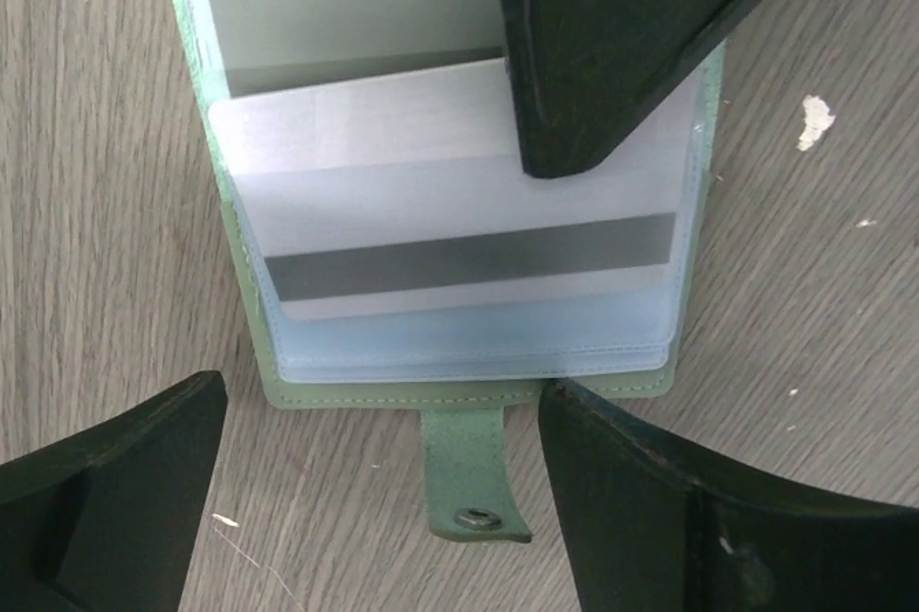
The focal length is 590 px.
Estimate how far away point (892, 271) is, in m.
0.132
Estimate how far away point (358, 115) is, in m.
0.114
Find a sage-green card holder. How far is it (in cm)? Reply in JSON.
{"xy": [449, 279], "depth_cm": 13.0}
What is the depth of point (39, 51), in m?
0.123
